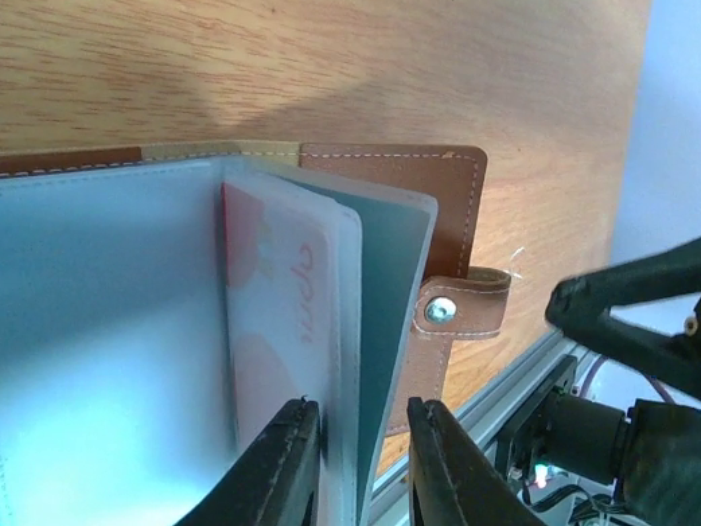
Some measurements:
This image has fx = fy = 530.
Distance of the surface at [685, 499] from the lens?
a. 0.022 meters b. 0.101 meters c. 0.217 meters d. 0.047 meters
b. 0.101 meters
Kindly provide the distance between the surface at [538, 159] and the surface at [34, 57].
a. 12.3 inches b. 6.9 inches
a. 12.3 inches
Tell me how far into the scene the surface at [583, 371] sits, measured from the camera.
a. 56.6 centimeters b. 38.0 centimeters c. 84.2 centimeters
a. 56.6 centimeters
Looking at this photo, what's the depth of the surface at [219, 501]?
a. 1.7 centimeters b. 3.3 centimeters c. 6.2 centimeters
c. 6.2 centimeters
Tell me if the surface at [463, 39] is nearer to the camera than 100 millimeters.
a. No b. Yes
a. No
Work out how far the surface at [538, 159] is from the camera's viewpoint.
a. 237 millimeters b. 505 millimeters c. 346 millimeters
c. 346 millimeters
